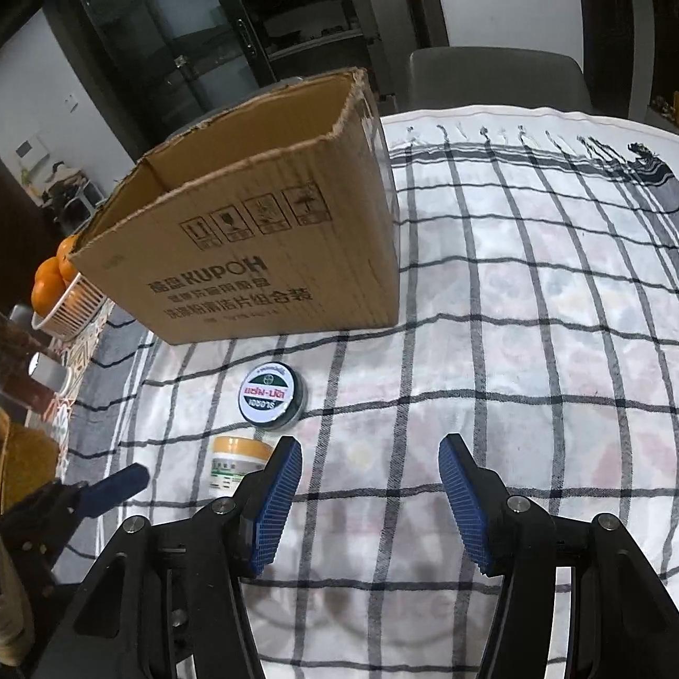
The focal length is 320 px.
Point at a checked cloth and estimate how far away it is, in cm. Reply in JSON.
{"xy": [580, 326], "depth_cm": 19.6}
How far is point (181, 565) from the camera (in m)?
0.062
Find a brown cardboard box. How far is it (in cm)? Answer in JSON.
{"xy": [255, 222], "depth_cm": 14.0}
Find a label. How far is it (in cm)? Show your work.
Position in the image: (266, 392)
Edge pixels: (248, 421), (283, 365)
Span in pixels = sqrt((283 - 248)^2 + (421 - 365)^2) = 66 px
Physical span: about 4.6 cm
Depth = focal length * physical span / span in pixels = 320 * 4.6 / 66 = 22.3 cm
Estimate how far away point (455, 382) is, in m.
0.201
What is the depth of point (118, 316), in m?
0.341
